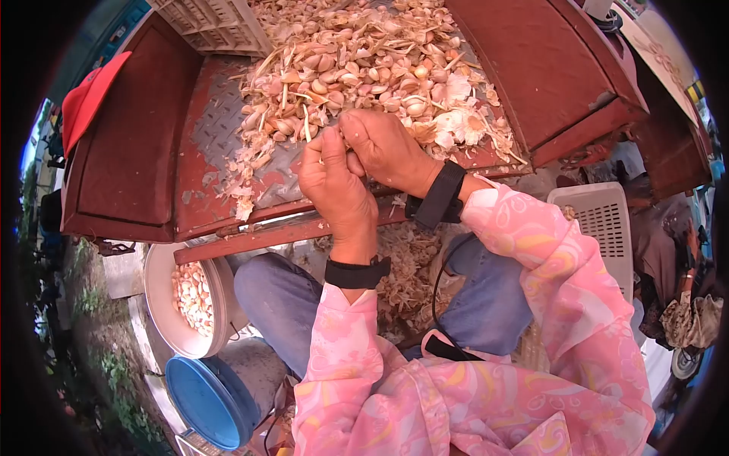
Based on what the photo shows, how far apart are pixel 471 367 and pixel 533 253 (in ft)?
0.47

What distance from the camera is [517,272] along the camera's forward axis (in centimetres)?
26.0

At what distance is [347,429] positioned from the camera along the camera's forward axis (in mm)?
173

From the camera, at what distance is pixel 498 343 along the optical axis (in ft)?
0.98

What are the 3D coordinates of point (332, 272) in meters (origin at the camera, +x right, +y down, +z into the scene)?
(-0.042, 0.040, 0.233)

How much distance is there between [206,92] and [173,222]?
0.29 m

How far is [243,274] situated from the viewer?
12.59 inches

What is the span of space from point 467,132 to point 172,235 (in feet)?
1.70

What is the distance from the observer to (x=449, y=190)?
204 mm

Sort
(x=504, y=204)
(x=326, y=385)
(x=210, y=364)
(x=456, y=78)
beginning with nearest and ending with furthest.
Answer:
(x=504, y=204)
(x=326, y=385)
(x=456, y=78)
(x=210, y=364)

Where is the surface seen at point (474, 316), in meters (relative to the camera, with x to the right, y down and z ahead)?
(0.154, 0.127, 0.319)

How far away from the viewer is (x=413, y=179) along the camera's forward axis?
0.697ft

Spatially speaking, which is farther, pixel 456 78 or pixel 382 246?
pixel 382 246

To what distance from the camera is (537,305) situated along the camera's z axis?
0.23 m

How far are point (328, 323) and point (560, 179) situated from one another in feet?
3.24

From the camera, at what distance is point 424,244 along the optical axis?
2.201 ft

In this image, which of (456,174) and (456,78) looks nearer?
(456,174)

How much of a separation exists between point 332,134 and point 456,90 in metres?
0.23

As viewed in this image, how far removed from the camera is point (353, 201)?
208mm

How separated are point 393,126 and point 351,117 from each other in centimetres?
4.0

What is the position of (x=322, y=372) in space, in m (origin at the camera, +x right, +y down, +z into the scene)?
(-0.058, 0.160, 0.230)

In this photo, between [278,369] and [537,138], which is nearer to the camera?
[537,138]

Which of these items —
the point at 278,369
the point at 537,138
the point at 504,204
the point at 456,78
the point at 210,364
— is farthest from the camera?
the point at 278,369
